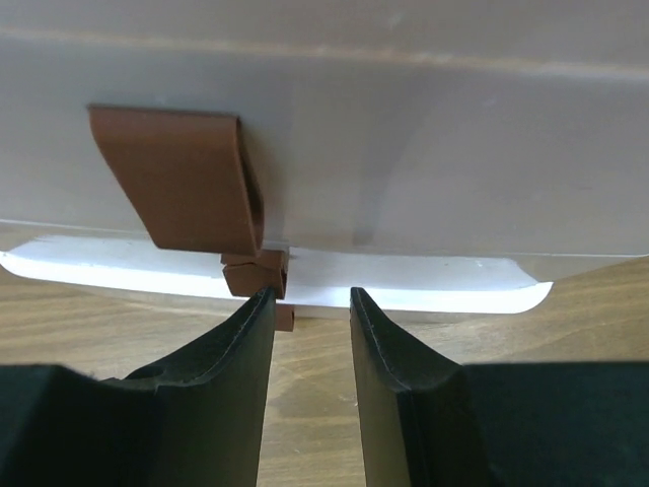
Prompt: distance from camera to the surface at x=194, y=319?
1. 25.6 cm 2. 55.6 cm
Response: 1

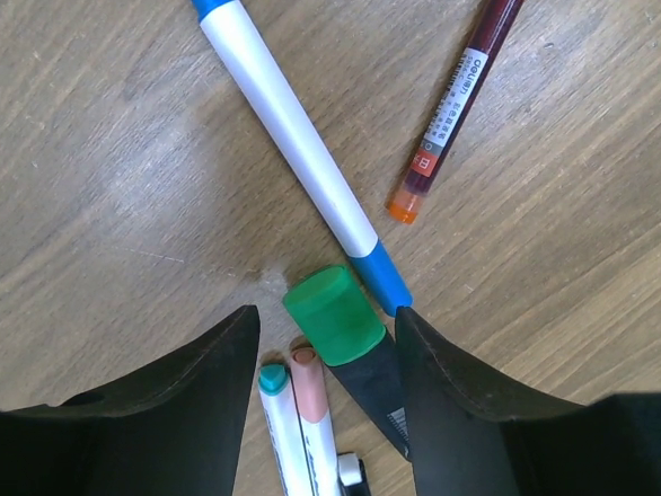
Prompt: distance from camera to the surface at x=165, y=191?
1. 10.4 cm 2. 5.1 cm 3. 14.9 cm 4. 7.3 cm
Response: 3

